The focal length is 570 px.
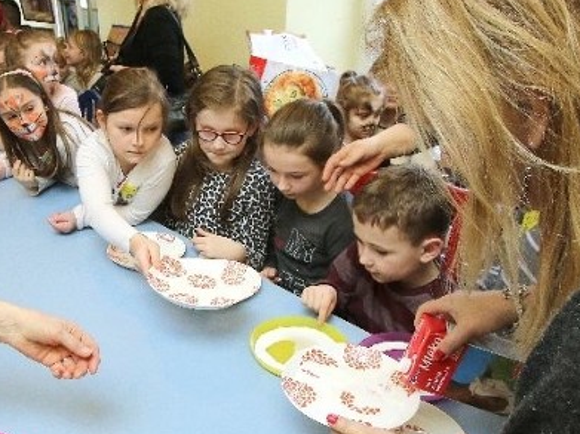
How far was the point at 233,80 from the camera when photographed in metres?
2.02

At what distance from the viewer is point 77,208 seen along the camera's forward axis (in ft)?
6.29

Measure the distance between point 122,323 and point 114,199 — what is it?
73 centimetres

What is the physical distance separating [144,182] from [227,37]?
245 centimetres

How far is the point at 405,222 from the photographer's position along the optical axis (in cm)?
155

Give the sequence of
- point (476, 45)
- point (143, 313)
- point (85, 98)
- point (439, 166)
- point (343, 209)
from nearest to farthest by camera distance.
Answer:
1. point (476, 45)
2. point (439, 166)
3. point (143, 313)
4. point (343, 209)
5. point (85, 98)

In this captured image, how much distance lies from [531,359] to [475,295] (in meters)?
0.47

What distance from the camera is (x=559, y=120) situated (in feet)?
2.59

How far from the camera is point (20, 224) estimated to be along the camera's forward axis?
6.23 feet

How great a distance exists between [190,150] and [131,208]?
34 centimetres

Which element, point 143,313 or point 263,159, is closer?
point 143,313

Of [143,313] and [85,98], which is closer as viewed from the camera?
[143,313]

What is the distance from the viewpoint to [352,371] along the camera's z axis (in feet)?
3.92

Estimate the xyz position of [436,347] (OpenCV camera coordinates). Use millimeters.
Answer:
(275, 258, 1184)

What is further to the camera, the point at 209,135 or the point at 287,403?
the point at 209,135

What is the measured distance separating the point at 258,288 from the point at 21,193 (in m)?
1.21

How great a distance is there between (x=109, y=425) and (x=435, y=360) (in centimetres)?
65

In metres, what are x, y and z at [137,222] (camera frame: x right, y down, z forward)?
(-0.56, 0.02, 2.01)

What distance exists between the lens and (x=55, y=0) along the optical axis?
21.4ft

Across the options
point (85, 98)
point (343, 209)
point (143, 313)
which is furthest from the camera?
point (85, 98)

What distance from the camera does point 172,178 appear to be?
2.15 metres

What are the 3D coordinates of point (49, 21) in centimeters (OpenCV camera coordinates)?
(-293, -238, 668)

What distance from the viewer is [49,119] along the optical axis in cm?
218
